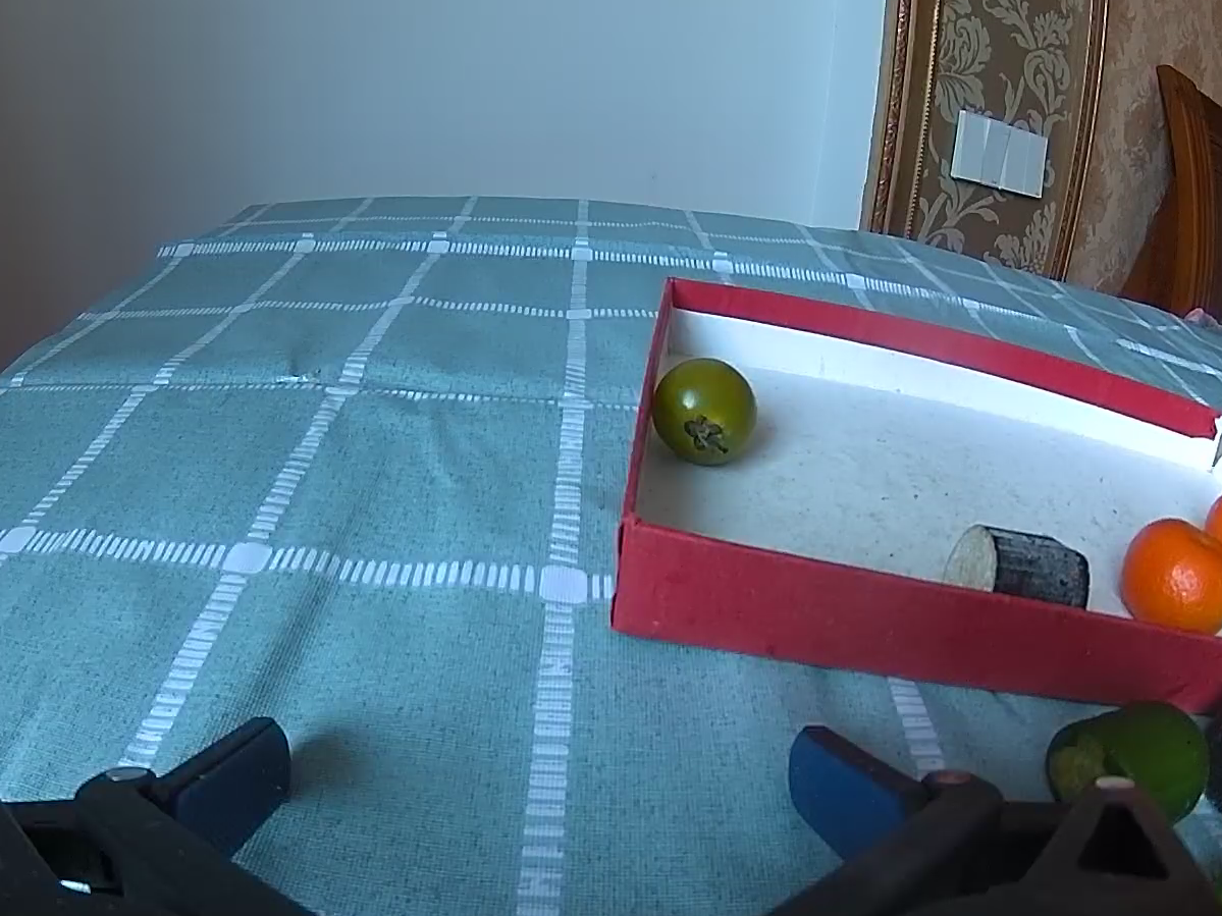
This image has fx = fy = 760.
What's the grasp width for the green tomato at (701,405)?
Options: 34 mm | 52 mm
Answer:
34 mm
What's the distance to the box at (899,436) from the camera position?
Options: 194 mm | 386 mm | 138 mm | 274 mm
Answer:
274 mm
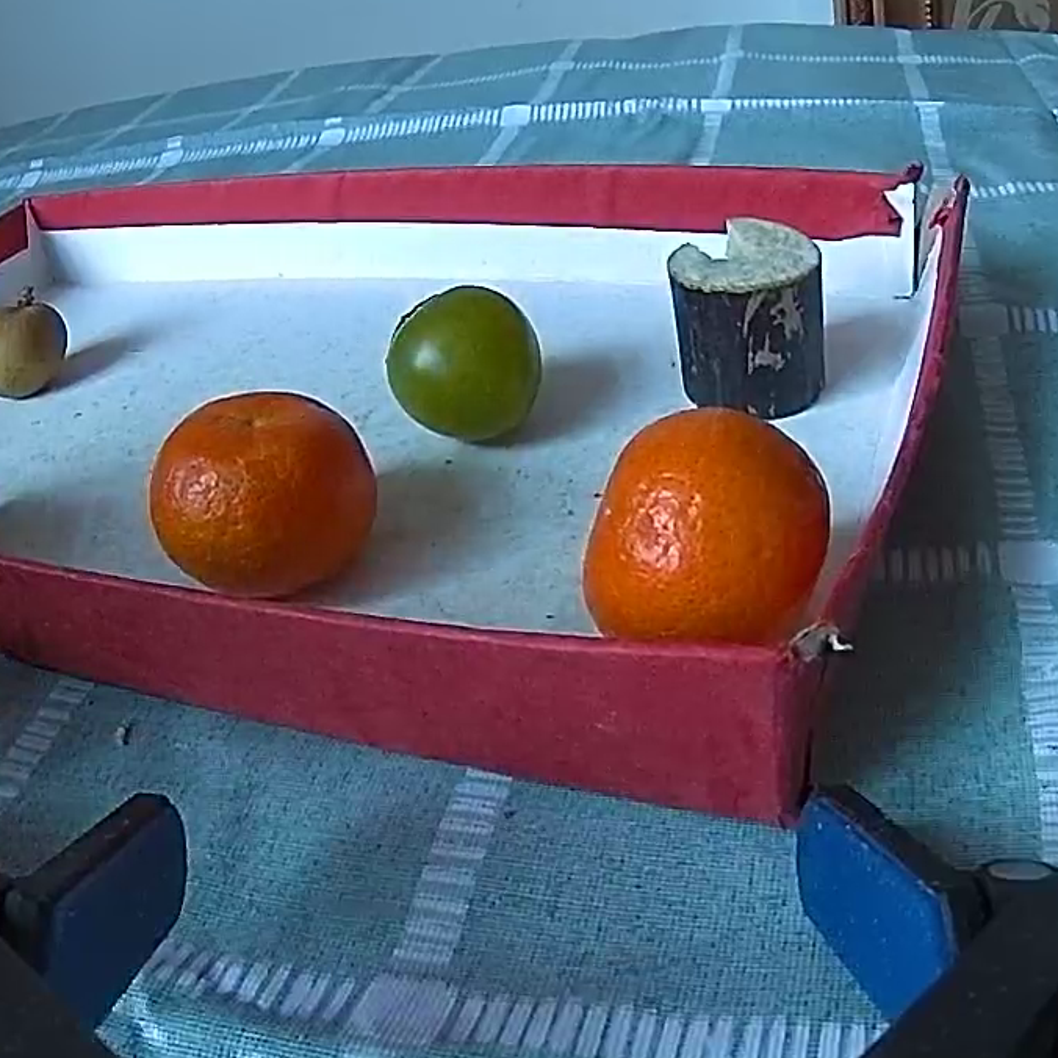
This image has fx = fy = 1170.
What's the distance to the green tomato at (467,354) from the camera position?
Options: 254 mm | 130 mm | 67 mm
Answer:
254 mm
